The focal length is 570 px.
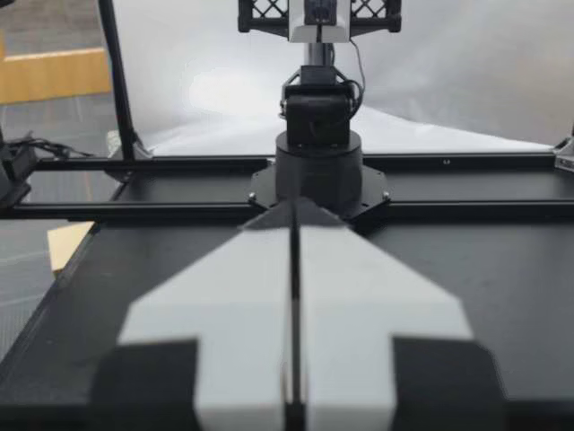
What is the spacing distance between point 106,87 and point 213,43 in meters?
2.058

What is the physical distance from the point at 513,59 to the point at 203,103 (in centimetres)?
54.6

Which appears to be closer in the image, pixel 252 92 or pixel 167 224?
pixel 167 224

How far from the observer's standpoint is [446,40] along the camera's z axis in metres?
1.007

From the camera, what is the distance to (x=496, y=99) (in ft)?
3.367

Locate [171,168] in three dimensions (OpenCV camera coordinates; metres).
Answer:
(-0.177, -0.087, 0.897)

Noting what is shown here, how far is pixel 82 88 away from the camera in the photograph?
9.229ft

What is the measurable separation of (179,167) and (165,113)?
0.162 meters

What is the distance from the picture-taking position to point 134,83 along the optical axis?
0.973 metres

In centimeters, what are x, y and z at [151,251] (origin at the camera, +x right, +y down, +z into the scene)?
(-16.1, 3.4, 68.9)

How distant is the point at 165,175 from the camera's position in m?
0.890

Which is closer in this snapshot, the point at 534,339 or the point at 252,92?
the point at 534,339

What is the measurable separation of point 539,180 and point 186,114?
1.944ft

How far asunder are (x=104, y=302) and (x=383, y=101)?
27.44 inches

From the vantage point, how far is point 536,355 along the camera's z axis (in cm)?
50.5

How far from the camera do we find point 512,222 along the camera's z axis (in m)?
0.722

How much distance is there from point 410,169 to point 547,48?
339 millimetres

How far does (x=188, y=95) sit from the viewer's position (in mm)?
1004

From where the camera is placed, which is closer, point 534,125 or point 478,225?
point 478,225

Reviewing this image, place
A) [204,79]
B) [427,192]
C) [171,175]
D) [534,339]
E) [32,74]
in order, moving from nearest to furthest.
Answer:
[534,339], [427,192], [171,175], [204,79], [32,74]

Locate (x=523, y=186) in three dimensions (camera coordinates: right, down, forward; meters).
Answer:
(0.338, -0.053, 0.808)

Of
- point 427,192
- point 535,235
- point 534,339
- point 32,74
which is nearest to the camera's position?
point 534,339

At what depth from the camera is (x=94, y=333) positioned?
0.555 m
